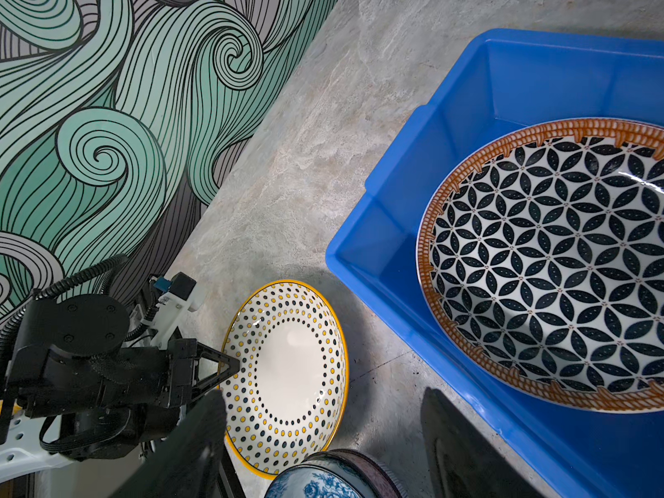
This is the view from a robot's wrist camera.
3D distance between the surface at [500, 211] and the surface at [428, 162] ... 7.9 centimeters.
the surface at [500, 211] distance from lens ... 26.6 centimeters.
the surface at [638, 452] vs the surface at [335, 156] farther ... The surface at [335, 156].
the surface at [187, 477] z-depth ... 6.7 centimeters.
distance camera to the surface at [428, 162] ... 28.4 centimeters.
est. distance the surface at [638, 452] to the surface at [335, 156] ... 40.9 centimeters.
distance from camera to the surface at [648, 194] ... 21.6 centimeters.
